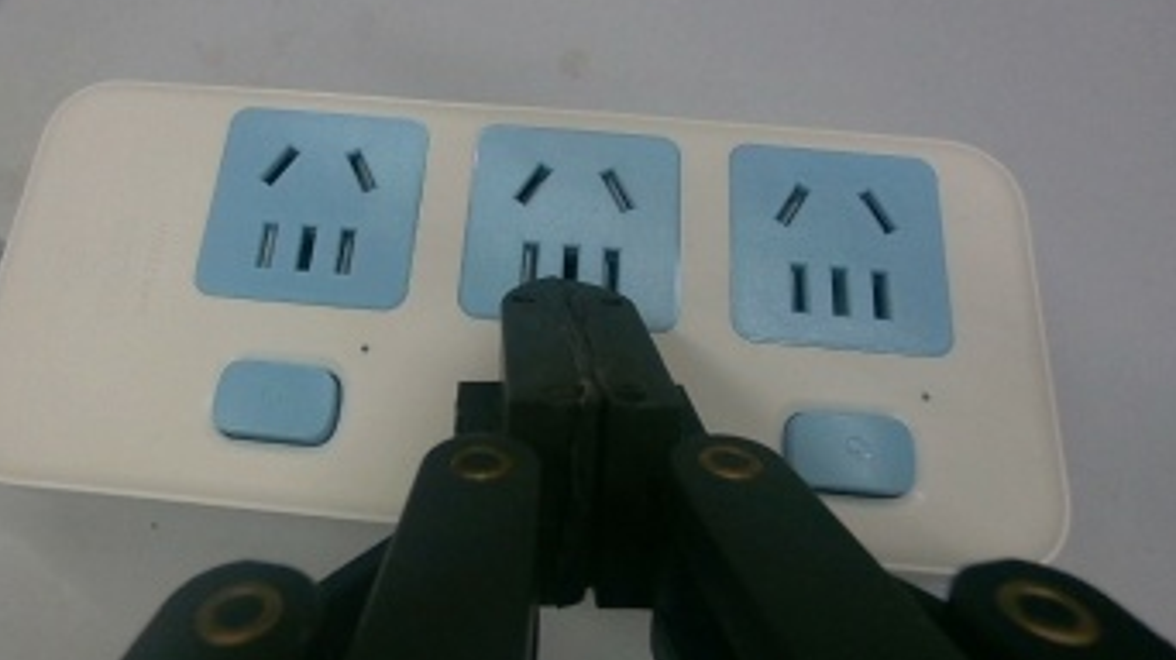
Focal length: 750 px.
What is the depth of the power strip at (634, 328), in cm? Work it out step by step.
Physical size ≈ 16.5 cm
Opposite edges: (0, 269), (1051, 367)
Size in the image = √((1051 − 0)² + (367 − 269)²) = 1056 px
Distance from the camera = focal length × physical size / size in the image = 750 × 16.5 / 1056 = 11.7 cm
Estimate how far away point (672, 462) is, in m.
0.071
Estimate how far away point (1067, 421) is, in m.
0.139
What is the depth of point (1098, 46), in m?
0.166
